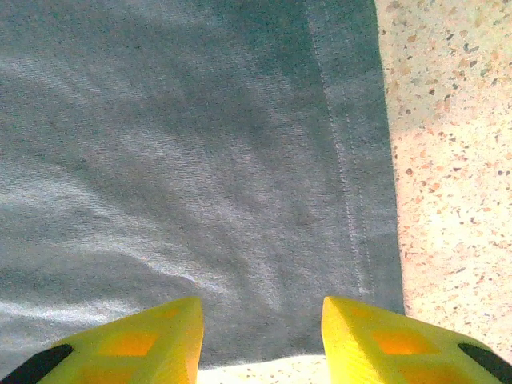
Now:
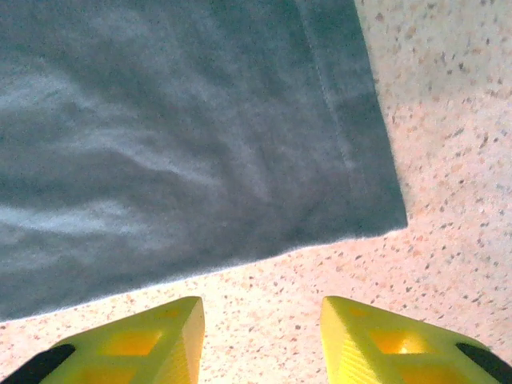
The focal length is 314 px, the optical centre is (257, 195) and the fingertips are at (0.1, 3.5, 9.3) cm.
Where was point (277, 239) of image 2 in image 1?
[285, 345]
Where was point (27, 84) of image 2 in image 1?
[37, 186]
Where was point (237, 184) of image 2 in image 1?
[250, 295]
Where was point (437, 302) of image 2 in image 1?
out of view
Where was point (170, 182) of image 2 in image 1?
[182, 287]
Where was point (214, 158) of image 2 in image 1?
[232, 272]
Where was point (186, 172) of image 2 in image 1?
[200, 281]
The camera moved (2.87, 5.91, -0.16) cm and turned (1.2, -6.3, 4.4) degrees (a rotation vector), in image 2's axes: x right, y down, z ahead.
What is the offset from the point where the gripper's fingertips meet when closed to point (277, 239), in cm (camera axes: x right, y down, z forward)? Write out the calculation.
Same point in image 1: (285, 345)
Lens distortion: small
Without the rotation = (285, 345) rotated by (-1.2, 6.3, -4.4) degrees = (333, 352)
Disparity in y = 352 - 239 = 113 px
Pixels from centre = 352 - 195 = 157 px
Depth = (focal length * move down - pixels from centre * move ahead) / disparity = (314 * 5.91 - 157 * (-0.16)) / 113 = (1855.74 - (-25.12)) / 113 = 1880.86 / 113 = 16.6 cm
Right of the camera = (x - centre x) * depth / focal length = (277 - 257) * 16.6 / 314 = 1.1 cm
Down from the camera = (y - centre y) * depth / focal length = (239 - 195) * 16.6 / 314 = 2.3 cm
From the fingertips = (right, down, depth) - fingertips = (1.1, 2.3, 16.6) - (0.1, 3.5, 9.3) = (1.0, -1.2, 7.3) cm
Would the fingertips close on that exact spot? no
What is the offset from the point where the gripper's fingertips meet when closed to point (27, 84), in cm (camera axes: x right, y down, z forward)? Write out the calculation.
Same point in image 1: (37, 186)
Lens distortion: small
Without the rotation = (37, 186) rotated by (-1.2, 6.3, -4.4) degrees = (85, 207)
Disparity in y = 207 - 84 = 123 px
Pixels from centre = 207 - 195 = 12 px
Depth = (focal length * move down - pixels from centre * move ahead) / disparity = (314 * 5.91 - 12 * (-0.16)) / 123 = (1855.74 - (-1.92)) / 123 = 1857.66 / 123 = 15.1 cm
Right of the camera: about -11.2 cm
Down from the camera: about -5.4 cm
From the fingertips = (right, down, depth) - fingertips = (-11.2, -5.4, 15.1) - (0.1, 3.5, 9.3) = (-11.3, -8.9, 5.8) cm
Would the fingertips close on that exact spot? no
